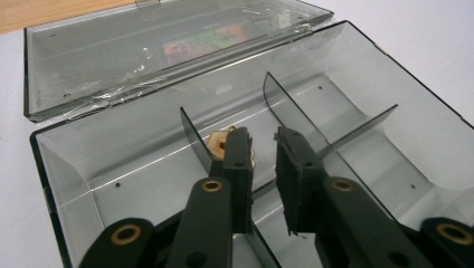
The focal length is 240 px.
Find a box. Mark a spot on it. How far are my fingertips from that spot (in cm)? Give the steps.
Where the fingertips would meet: at (257, 150), depth ~ 11.4 cm
Box: at (262, 65), depth ~ 14.3 cm
Forward = object depth - fingertip depth = 14.3 - 11.4 = 2.9 cm
Right of the fingertips ~ 0.5 cm
Down from the fingertips ~ -4.8 cm
Straight-line distance = sqrt(forward**2 + right**2 + down**2) = sqrt(2.9**2 + 0.5**2 + (-4.8)**2) = 5.6 cm
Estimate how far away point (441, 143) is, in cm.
13.9
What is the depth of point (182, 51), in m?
0.18
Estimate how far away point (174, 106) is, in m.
0.13
